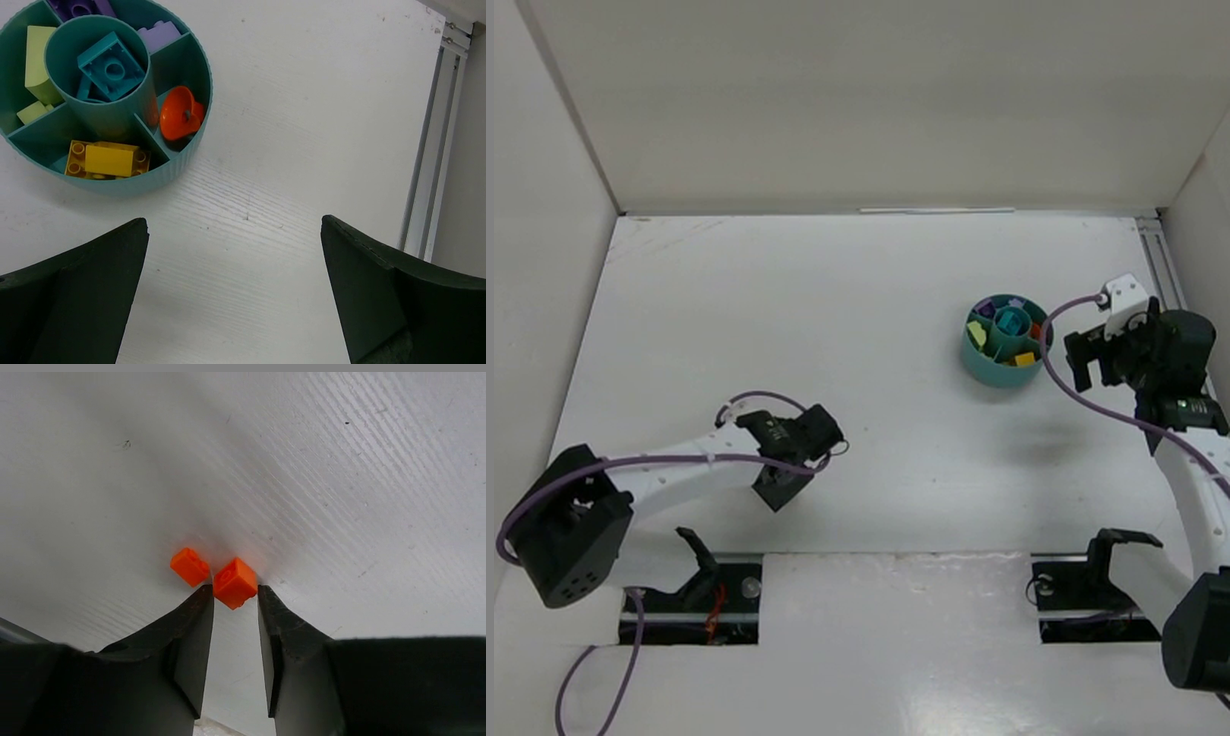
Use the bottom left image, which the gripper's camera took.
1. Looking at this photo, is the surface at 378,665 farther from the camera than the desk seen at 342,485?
no
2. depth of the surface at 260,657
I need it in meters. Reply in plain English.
The camera sees the surface at 260,657 at a depth of 0.177 m.
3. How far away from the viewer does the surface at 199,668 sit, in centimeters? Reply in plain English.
Along the camera's viewing axis, the surface at 199,668 is 11.2 cm out.
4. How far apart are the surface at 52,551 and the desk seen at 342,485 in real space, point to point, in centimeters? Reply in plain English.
A string stretched from the surface at 52,551 to the desk seen at 342,485 would measure 13.4 cm.
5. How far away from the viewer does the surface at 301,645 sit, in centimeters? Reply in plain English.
Measured from the camera, the surface at 301,645 is 7.4 cm away.
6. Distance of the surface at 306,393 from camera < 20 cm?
yes
